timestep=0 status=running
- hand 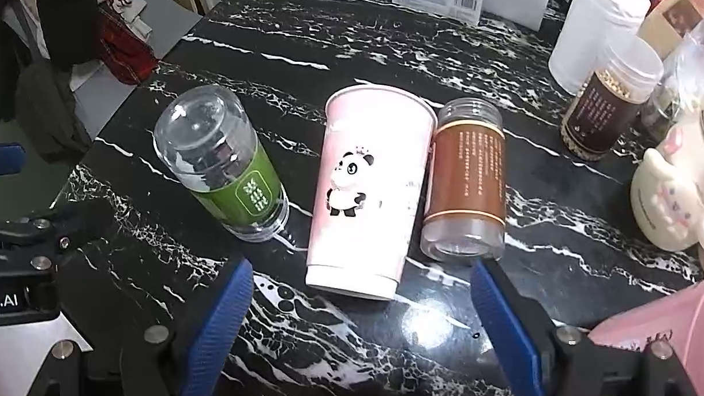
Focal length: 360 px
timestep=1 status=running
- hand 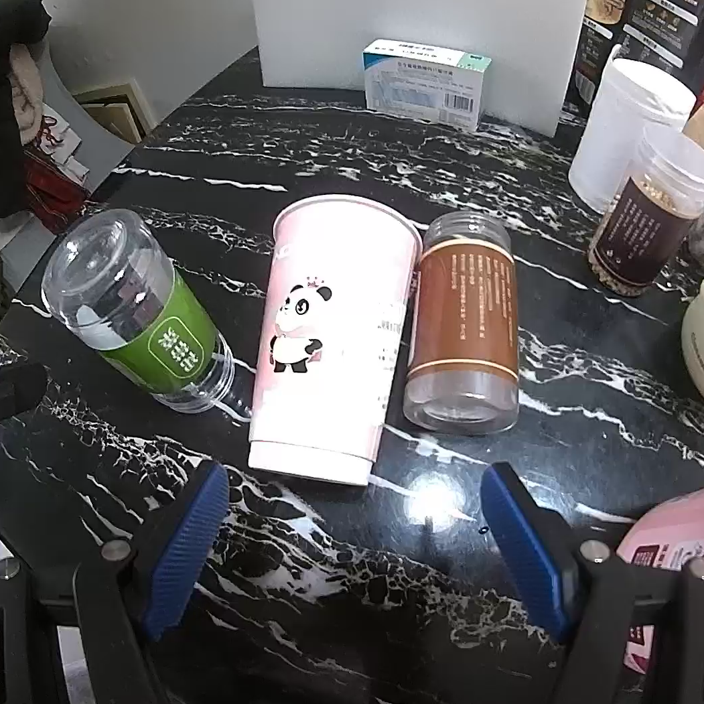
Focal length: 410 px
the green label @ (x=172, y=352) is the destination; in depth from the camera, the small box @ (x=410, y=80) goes closer
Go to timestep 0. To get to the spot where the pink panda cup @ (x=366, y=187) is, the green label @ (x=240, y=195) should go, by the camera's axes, 8.0cm right, 0.6cm up and 0.4cm forward.
